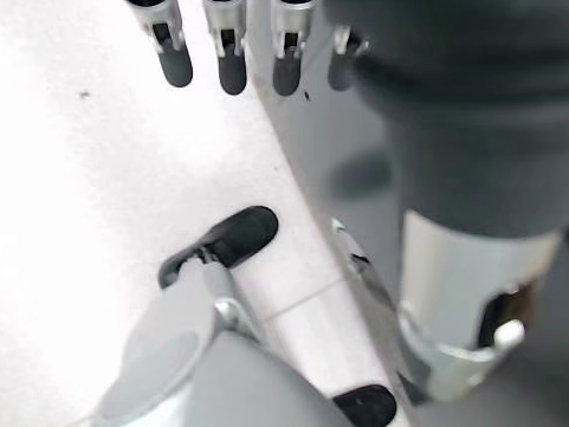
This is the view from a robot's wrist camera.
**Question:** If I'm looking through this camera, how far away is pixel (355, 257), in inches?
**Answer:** 19.1

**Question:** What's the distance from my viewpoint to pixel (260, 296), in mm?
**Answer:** 563

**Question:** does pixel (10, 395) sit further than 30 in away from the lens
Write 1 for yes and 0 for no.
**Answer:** 0

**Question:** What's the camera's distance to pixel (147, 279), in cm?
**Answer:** 53.2

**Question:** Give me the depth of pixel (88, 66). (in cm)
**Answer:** 51.7

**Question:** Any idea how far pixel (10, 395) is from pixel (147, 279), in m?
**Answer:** 0.231

